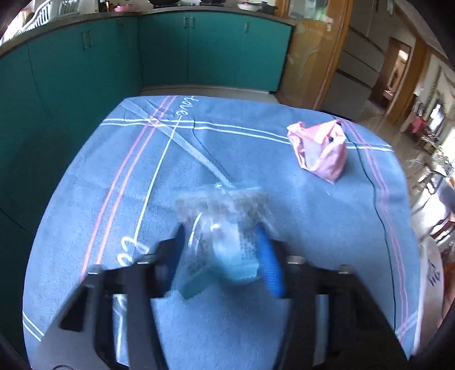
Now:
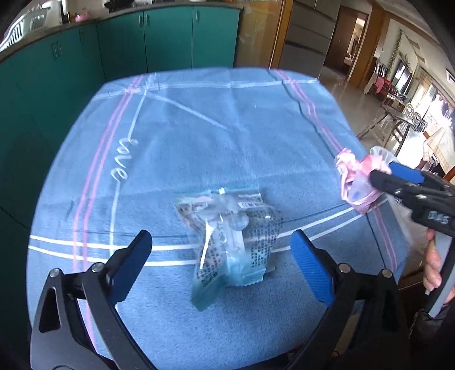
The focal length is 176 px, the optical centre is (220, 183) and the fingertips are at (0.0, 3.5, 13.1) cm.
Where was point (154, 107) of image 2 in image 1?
[183, 170]
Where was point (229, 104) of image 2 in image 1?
[294, 185]
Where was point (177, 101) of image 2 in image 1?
[219, 165]
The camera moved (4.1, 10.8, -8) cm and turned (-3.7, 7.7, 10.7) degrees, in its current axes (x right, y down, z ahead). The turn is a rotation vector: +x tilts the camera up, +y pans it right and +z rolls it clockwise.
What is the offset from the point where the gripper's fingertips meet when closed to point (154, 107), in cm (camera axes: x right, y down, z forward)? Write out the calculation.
Match in image 1: (183, 170)
Lens distortion: too large to triangulate
Depth by eye ≈ 24.9 cm
Right of the camera ≈ -10.5 cm
Down from the camera ≈ -12.1 cm
From the fingertips = (right, down, depth) - fingertips = (-10.5, -12.1, 24.9) - (0.0, 3.5, 13.1) = (-10.5, -15.6, 11.8) cm
If I closed now, would that point be between the fingertips? no
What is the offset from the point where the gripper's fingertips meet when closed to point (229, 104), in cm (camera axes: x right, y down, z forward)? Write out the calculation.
Match in image 1: (294, 185)
Lens distortion: too large to triangulate
Depth by eye ≈ 26.6 cm
Right of the camera ≈ 1.4 cm
Down from the camera ≈ -12.8 cm
From the fingertips = (right, down, depth) - fingertips = (1.4, -12.8, 26.6) - (0.0, 3.5, 13.1) = (1.4, -16.3, 13.5) cm
If I closed now, would that point be between the fingertips? no
